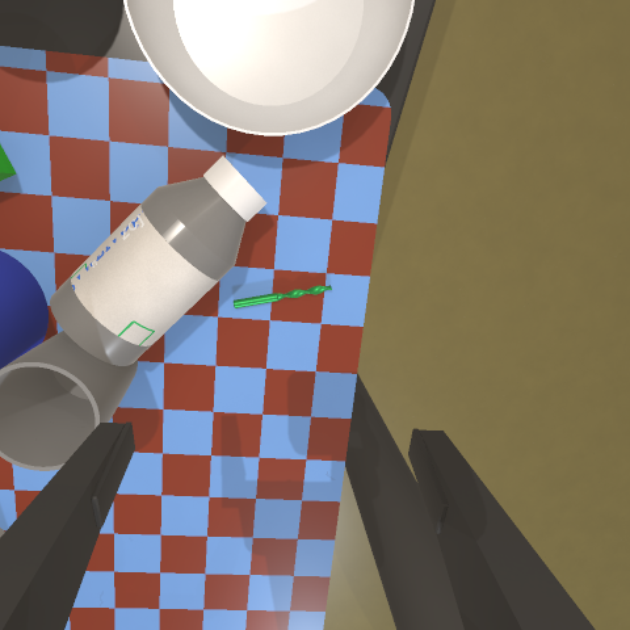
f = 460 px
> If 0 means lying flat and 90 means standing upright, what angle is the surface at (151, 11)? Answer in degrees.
54
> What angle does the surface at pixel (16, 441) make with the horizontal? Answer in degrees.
90
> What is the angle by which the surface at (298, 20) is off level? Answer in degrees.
0
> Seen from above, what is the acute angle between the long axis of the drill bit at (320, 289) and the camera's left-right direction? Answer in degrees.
8
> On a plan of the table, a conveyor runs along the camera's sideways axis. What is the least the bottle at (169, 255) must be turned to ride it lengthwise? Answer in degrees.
42
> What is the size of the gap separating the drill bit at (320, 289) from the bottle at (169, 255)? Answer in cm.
2
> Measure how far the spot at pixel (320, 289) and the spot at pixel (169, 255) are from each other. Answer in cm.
9
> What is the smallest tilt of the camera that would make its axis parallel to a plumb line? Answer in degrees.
16
